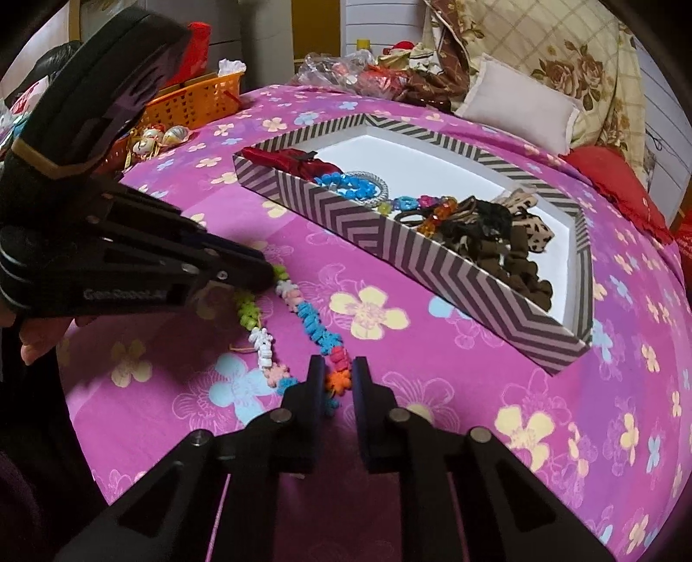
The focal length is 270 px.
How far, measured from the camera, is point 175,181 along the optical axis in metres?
0.284

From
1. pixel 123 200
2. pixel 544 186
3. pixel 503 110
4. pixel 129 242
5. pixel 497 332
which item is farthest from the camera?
pixel 503 110

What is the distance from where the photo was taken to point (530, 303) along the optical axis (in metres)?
0.107

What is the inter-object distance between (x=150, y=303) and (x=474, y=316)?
0.540 feet

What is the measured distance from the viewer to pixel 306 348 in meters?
0.137

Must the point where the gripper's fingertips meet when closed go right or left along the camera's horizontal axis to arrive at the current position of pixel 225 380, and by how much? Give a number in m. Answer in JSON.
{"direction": "left", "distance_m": 0.057}

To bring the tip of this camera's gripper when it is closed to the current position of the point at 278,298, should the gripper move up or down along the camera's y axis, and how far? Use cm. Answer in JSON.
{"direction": "up", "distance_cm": 3.5}

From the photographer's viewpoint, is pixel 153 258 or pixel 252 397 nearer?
pixel 153 258

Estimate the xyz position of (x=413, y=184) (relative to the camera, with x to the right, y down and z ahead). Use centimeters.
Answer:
(8.2, -11.4, 24.5)

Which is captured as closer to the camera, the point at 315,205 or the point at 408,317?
the point at 408,317

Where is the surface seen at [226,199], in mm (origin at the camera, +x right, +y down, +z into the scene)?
(-107, -96, 237)

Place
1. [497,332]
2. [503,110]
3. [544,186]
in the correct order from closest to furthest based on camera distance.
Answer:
[497,332]
[544,186]
[503,110]

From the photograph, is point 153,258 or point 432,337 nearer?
point 153,258

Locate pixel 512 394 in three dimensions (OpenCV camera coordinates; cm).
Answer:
(9.8, 5.4, 11.4)

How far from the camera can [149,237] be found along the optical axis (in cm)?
8.8

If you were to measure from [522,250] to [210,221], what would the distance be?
0.841 feet

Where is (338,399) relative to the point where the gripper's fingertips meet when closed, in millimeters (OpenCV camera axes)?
(1, 13, -9)

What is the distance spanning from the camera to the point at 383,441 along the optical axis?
2.73 inches

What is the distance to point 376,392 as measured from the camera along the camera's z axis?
92 mm

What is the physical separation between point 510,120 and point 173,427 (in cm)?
98.4

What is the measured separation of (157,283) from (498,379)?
167 mm

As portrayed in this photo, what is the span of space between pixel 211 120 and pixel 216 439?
709 millimetres

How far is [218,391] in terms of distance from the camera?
0.121 meters

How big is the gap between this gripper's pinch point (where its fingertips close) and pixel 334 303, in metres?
0.041

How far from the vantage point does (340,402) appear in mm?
119

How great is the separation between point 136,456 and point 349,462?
0.374 ft

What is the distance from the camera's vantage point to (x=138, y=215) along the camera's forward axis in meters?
0.110
